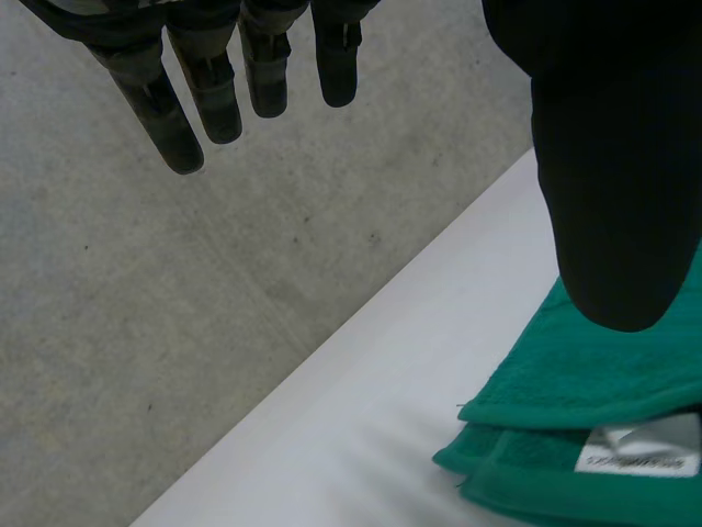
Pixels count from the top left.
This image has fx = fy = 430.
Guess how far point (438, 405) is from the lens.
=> About 354 mm from the camera.
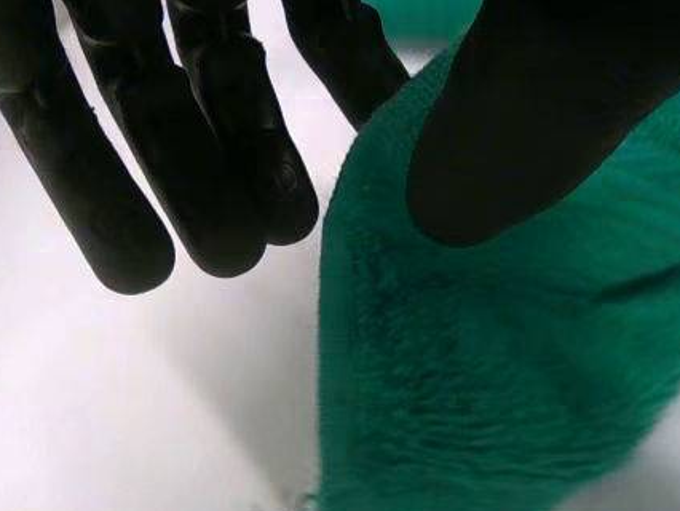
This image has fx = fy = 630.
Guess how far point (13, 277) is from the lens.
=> About 380 mm from the camera.
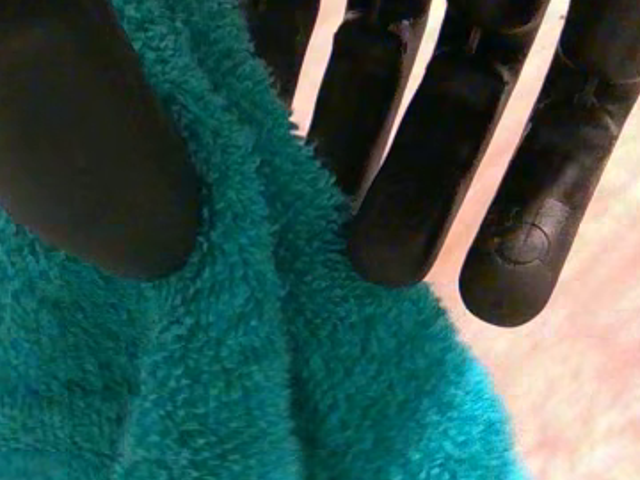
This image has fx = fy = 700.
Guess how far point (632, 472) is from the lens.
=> About 564 mm from the camera.
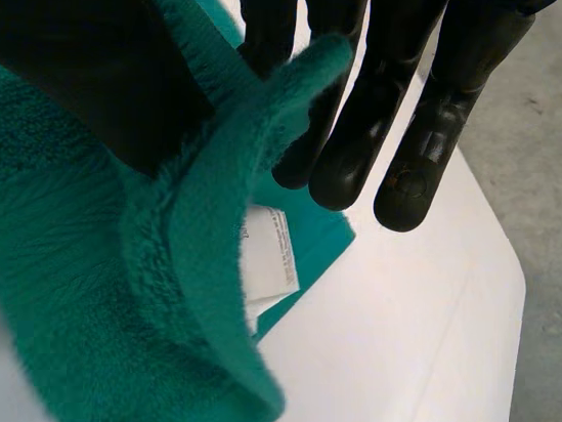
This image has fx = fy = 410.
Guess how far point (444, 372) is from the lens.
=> About 368 mm from the camera.
